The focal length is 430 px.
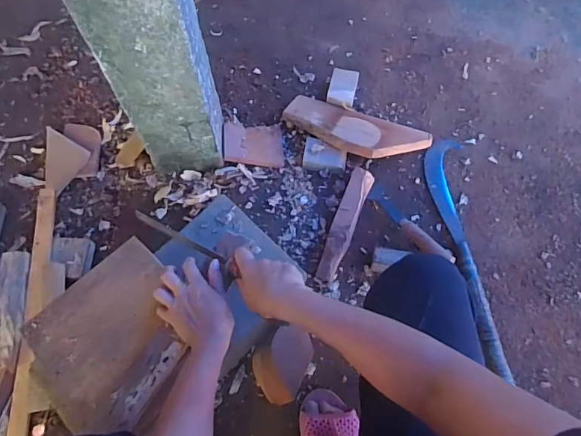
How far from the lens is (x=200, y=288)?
2.060 feet

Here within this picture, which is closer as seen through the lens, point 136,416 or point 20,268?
point 136,416

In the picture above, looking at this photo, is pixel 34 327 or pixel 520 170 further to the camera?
pixel 520 170

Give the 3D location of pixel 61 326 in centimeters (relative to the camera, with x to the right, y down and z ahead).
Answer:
(-35.8, 17.0, 68.1)

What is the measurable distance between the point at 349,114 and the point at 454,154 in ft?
0.90

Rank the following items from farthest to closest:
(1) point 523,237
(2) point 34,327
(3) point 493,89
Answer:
(3) point 493,89 > (1) point 523,237 > (2) point 34,327

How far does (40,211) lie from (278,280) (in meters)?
0.66

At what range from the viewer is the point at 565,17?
1277 mm

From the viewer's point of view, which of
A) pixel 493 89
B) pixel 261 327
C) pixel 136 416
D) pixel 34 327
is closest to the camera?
pixel 136 416

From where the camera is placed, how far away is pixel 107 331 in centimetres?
67.5

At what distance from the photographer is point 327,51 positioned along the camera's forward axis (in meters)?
1.21

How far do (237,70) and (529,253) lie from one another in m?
0.85

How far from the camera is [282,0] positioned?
129.2cm

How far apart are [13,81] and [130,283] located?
83.6 cm

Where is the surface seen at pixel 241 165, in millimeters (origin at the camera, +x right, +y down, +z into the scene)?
(-116, -123, 1018)

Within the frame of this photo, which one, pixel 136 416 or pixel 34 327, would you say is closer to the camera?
pixel 136 416

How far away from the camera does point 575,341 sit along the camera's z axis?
0.89 meters

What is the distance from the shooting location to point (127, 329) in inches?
26.68

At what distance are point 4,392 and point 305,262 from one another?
643mm

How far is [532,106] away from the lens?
111.7 cm

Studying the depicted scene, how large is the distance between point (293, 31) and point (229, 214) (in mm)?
663

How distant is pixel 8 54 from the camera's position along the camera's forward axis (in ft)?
4.00

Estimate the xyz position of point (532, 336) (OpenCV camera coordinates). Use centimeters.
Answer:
(49.9, 24.4, 89.7)
